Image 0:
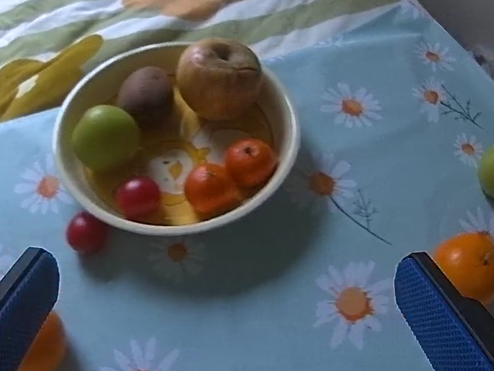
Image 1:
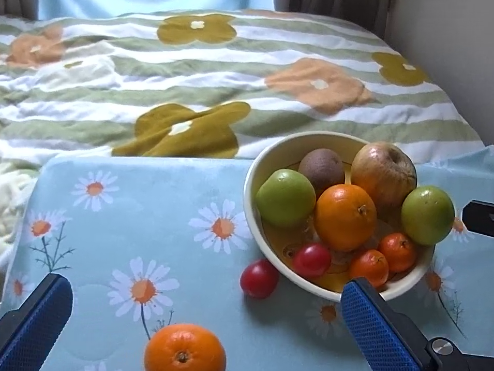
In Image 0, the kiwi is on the left.
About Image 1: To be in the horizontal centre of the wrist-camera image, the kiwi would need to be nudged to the left.
